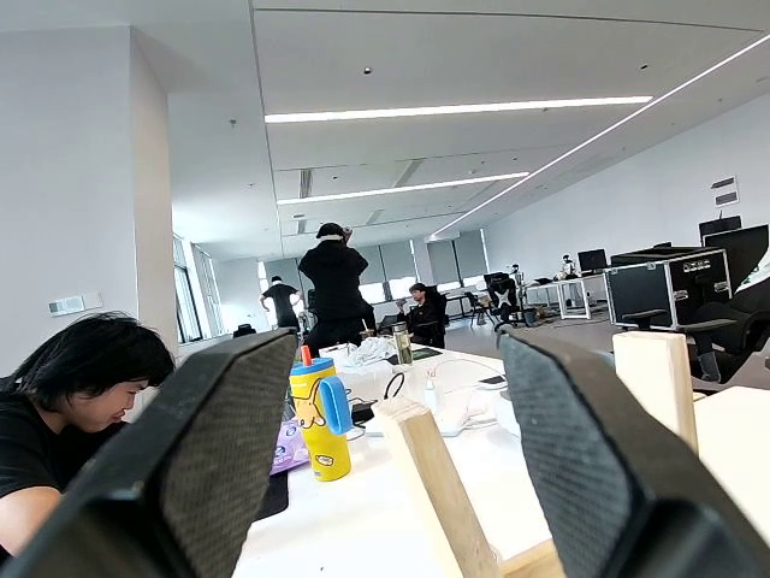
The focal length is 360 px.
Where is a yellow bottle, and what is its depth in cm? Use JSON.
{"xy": [319, 394], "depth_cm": 62.3}
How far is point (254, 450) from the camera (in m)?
0.076
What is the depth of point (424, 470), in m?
0.159
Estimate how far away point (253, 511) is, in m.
0.075
